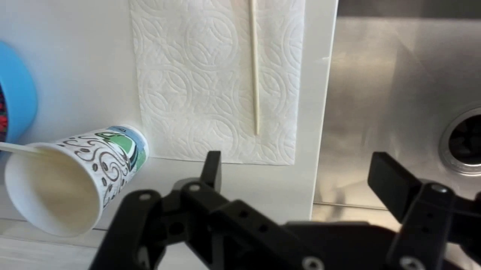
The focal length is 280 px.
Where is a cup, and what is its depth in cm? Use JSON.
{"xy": [62, 190], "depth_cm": 26.8}
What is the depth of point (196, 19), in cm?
28.2
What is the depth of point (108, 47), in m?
0.304
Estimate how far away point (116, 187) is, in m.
0.258
